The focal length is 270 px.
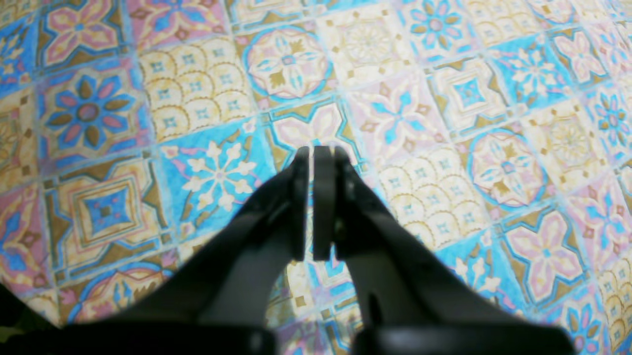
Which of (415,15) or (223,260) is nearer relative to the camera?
(223,260)

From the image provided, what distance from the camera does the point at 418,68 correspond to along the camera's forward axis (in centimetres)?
28.9

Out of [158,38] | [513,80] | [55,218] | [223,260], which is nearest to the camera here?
[223,260]

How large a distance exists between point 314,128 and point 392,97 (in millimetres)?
89

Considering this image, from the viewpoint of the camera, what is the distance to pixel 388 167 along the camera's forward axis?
25.7 cm

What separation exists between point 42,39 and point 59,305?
0.793 ft

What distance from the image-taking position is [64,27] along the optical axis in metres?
0.25

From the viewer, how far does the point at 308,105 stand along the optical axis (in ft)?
0.86

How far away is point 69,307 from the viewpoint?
0.643 feet

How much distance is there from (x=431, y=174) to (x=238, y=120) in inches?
7.54

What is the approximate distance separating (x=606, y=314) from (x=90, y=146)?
19.59 inches

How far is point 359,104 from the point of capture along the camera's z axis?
268 millimetres

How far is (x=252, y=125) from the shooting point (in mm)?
248

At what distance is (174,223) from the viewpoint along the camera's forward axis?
0.22m

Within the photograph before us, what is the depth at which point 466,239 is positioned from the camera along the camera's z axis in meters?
0.25

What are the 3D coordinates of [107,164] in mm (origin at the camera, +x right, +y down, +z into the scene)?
(-180, -13, 225)

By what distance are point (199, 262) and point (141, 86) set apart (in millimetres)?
251

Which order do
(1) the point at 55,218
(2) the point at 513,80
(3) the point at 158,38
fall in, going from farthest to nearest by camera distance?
(2) the point at 513,80 → (3) the point at 158,38 → (1) the point at 55,218

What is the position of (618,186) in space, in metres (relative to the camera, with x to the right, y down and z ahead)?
(0.327, 0.007, 0.288)

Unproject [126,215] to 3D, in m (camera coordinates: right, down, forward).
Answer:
(-0.158, 0.029, 0.217)

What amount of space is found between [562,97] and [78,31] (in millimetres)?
516

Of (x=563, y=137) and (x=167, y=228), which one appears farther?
(x=563, y=137)

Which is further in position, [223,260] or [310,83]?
[310,83]
